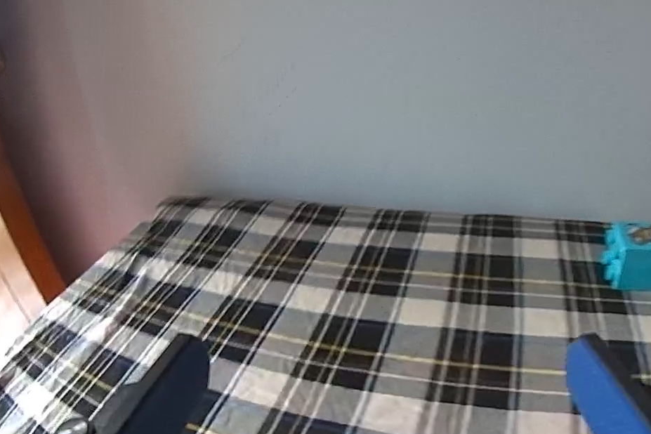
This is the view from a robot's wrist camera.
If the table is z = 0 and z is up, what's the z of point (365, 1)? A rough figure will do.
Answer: roughly 6in
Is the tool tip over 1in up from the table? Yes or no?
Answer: yes
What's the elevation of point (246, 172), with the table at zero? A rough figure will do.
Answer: roughly 1in
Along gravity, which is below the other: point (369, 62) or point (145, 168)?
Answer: point (145, 168)
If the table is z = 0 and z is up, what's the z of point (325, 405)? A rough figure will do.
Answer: roughly 0in
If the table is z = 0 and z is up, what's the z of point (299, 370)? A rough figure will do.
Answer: roughly 0in
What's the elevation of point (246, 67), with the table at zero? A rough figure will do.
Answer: roughly 5in
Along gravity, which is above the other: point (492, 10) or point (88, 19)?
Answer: point (88, 19)
